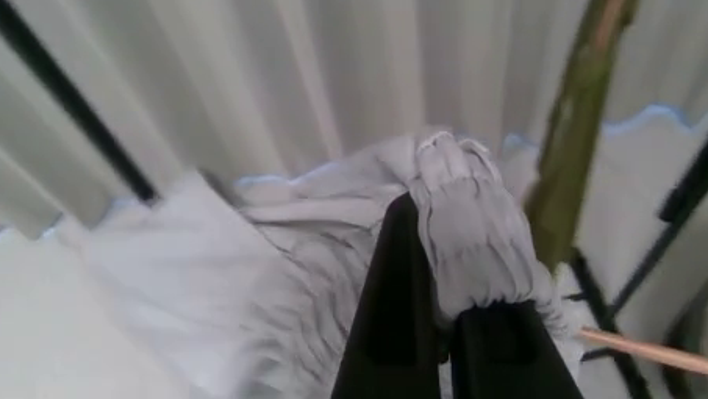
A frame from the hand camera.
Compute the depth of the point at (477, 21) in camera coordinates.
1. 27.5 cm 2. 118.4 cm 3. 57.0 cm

2. 118.4 cm

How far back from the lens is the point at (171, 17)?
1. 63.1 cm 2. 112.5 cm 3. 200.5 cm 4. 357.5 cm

2. 112.5 cm

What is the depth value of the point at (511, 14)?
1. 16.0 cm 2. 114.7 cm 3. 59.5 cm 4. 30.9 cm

2. 114.7 cm

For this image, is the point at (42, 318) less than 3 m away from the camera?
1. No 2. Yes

2. Yes

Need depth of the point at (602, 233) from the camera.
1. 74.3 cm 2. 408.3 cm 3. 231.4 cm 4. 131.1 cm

4. 131.1 cm

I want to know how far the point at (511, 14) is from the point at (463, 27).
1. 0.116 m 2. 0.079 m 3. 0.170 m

1. 0.116 m

